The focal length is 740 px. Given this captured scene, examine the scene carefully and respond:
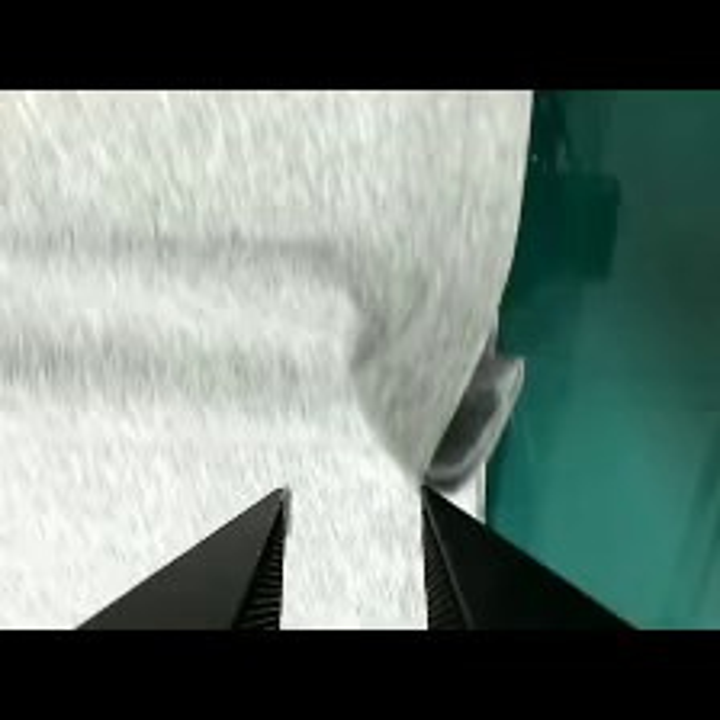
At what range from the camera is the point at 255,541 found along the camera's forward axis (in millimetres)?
136

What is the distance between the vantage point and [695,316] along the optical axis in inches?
8.07

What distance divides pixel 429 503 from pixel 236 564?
0.047m

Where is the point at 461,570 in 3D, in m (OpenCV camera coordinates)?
(0.025, 0.029, 0.125)

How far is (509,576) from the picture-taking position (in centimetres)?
11.8

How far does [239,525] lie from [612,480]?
0.466ft

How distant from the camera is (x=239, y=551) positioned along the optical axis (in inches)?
5.20

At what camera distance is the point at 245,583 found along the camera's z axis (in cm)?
12.5

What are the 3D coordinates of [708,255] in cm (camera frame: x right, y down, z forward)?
(10.5, -3.8, 19.7)

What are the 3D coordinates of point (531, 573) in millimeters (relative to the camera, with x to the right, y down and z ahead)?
(35, 28, 119)

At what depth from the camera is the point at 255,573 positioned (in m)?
0.132

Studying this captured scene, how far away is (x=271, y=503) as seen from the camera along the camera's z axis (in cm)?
15.7

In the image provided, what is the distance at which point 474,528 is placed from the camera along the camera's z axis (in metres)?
0.139

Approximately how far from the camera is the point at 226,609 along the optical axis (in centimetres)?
11.6
